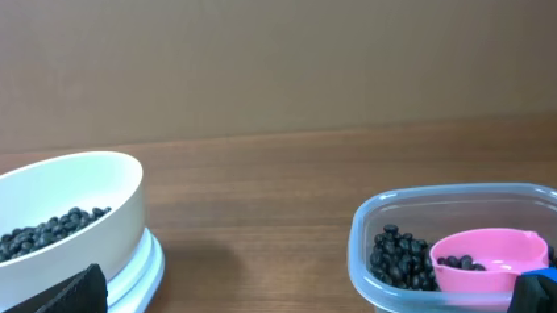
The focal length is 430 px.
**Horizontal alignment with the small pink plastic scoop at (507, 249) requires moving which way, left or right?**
I'd say right.

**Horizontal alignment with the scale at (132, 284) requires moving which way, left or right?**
I'd say left.

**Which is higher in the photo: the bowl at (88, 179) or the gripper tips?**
In the photo, the bowl at (88, 179) appears higher than the gripper tips.

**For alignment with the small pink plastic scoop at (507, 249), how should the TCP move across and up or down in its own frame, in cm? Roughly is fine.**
Go 14 cm to the right and 13 cm down.

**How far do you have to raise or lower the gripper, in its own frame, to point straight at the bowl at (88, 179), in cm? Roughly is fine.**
The up/down offset of the bowl at (88, 179) from the tool axis, in the gripper's own frame, is 14 cm down.

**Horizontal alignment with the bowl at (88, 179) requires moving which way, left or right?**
I'd say left.

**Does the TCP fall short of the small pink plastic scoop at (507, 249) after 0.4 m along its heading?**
No.

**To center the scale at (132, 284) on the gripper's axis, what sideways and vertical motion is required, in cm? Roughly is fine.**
The alignment correction needed for the scale at (132, 284) in the gripper frame is 15 cm to the left and 18 cm down.

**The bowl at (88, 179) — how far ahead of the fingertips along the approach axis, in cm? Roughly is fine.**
Roughly 28 cm.

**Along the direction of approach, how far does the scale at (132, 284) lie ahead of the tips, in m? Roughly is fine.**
Approx. 0.19 m.

